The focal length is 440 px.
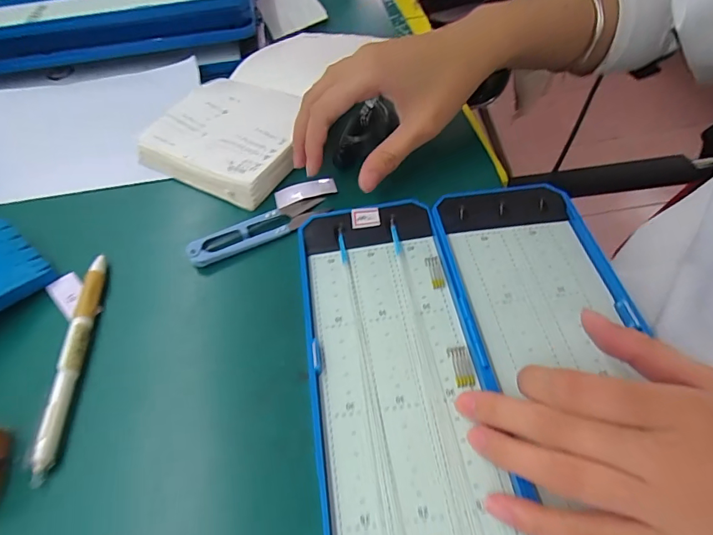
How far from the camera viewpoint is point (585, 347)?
0.799 feet

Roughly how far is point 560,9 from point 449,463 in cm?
30.3

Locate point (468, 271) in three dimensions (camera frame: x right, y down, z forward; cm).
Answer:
(6.7, 0.3, 27.6)

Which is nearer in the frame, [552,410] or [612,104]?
[552,410]

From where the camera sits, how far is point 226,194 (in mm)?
331

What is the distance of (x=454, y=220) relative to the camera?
29.4 cm

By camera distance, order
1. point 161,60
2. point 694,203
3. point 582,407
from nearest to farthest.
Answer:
point 582,407, point 694,203, point 161,60

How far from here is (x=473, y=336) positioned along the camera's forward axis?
9.36 inches

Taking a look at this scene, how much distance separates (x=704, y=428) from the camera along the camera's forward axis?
169mm

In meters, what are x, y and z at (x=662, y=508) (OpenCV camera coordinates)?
(0.106, 0.084, 0.164)

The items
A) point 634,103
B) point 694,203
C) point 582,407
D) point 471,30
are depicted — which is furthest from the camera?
point 634,103

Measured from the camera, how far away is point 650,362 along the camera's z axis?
20.7cm

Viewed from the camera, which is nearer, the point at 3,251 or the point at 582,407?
the point at 582,407

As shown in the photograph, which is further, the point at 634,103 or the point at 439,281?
the point at 634,103

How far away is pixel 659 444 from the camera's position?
0.168 m

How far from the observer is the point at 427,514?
0.644 feet

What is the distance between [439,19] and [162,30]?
582 millimetres

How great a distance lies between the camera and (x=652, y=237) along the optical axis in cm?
35.5

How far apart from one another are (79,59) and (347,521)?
507 mm

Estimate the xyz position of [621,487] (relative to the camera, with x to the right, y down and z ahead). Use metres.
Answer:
(0.095, 0.079, 0.168)

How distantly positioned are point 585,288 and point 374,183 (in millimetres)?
141

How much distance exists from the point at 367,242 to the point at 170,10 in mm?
337

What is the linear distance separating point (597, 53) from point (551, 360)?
0.830ft
